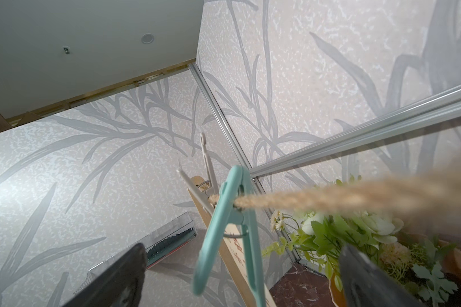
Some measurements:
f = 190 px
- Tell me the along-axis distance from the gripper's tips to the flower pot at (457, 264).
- Around 11.7 cm
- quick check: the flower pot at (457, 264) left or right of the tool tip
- Right
